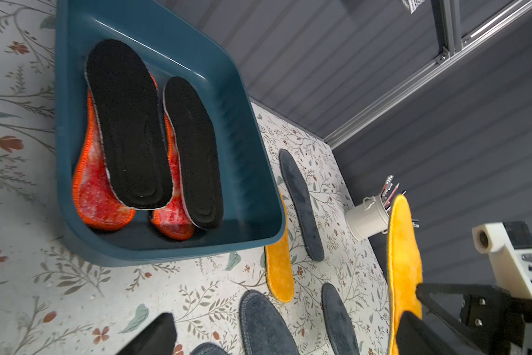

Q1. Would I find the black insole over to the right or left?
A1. left

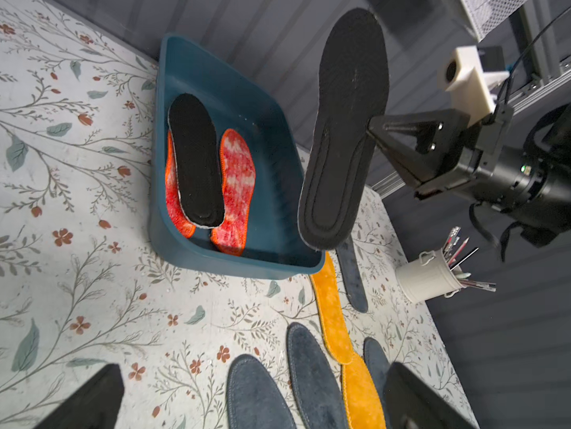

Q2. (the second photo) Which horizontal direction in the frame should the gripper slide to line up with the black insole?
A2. left

